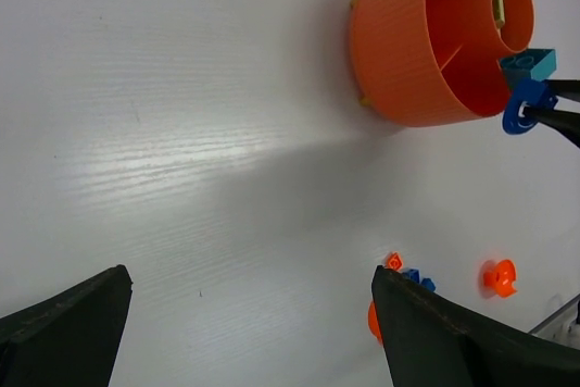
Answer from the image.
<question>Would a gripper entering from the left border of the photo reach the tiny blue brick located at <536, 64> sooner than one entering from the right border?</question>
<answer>no</answer>
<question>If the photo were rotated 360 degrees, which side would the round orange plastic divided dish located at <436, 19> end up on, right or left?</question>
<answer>right</answer>
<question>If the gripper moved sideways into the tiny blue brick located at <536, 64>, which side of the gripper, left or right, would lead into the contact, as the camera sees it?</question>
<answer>right</answer>
